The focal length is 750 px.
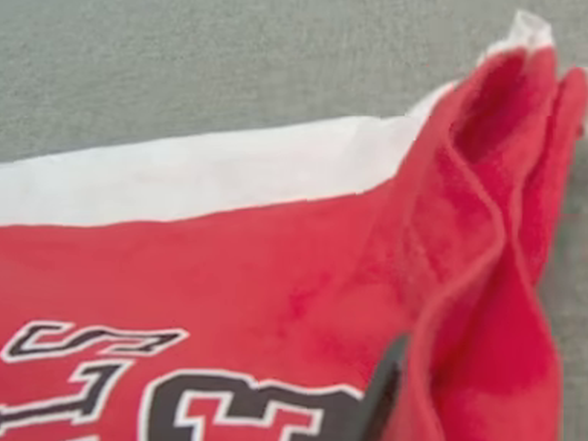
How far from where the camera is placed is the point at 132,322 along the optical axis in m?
0.135

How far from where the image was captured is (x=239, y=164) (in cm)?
17.4

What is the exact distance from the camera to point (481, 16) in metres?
0.206

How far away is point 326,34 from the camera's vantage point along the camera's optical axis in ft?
0.730

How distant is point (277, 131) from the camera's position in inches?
7.07

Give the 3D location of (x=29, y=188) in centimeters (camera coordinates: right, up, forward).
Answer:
(-6.1, 0.7, 19.3)

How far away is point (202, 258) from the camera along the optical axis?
150mm

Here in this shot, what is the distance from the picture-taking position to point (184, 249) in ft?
0.508

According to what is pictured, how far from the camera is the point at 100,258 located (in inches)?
6.29

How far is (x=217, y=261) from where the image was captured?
0.147m

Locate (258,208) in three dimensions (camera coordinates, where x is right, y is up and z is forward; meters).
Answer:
(-0.007, 0.002, 0.159)
